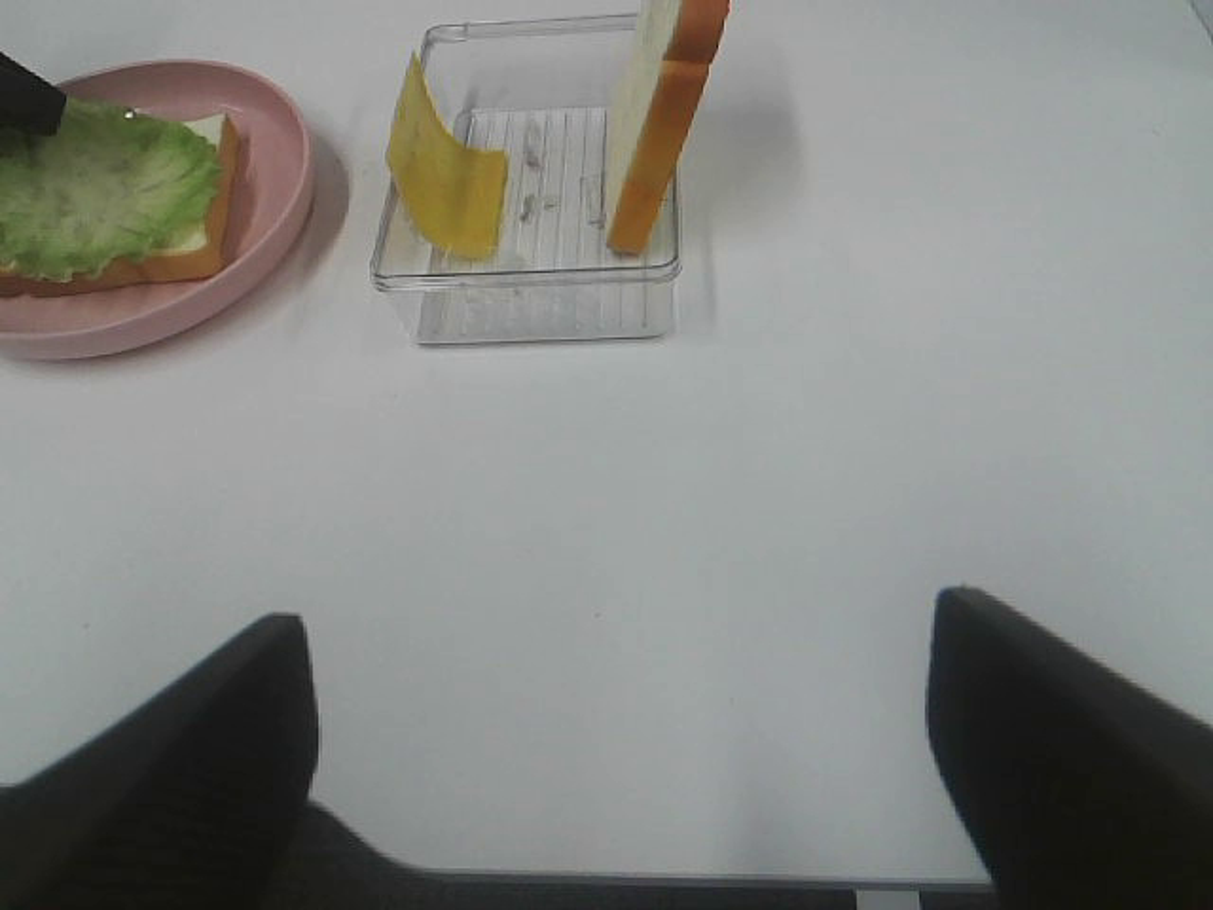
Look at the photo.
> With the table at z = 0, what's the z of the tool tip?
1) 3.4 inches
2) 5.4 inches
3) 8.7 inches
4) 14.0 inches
3)
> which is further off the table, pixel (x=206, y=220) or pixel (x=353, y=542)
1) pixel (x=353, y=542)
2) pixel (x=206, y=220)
2)
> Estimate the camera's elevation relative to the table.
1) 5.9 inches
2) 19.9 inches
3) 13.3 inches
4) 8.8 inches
3)
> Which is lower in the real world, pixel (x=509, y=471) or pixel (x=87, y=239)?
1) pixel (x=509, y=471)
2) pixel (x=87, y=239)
1)
